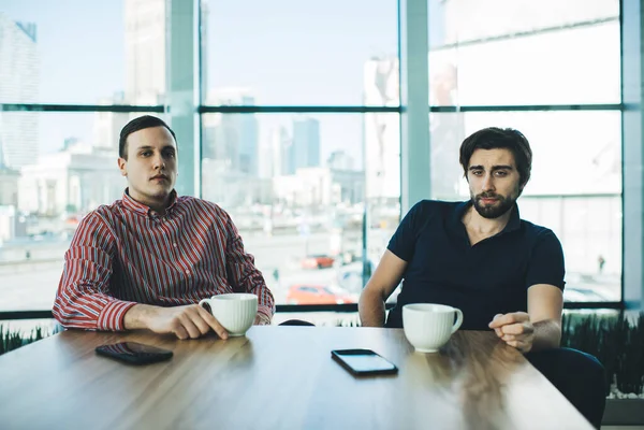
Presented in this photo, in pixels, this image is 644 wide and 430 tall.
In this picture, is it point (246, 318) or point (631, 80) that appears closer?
point (246, 318)

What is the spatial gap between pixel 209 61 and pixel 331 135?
921 mm

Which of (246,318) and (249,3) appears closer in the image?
(246,318)

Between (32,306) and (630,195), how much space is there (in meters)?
3.88

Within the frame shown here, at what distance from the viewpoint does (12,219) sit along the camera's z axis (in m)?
3.39

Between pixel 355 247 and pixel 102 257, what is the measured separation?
223 centimetres

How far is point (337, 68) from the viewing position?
3.54 meters

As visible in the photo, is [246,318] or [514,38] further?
[514,38]

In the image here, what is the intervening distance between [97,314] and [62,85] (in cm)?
257

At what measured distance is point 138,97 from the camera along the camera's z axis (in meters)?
3.42

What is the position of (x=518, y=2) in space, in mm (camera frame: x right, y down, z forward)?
(1315, -1415, 3600)

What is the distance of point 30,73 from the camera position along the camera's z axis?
11.1 feet

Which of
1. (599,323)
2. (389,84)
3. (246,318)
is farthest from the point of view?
(389,84)

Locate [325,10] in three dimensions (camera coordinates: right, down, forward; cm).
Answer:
(2, -135, 355)

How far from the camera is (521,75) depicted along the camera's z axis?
357cm

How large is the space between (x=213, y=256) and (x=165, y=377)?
3.10 ft

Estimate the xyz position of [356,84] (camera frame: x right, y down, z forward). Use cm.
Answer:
(23, -86, 354)

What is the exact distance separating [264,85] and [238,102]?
0.66ft

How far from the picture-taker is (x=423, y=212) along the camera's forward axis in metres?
1.95

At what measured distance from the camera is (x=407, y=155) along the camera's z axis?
3.44 m

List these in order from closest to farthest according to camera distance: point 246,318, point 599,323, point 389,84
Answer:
point 246,318 → point 599,323 → point 389,84

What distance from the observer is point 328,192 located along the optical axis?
363 centimetres

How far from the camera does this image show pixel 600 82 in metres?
3.56
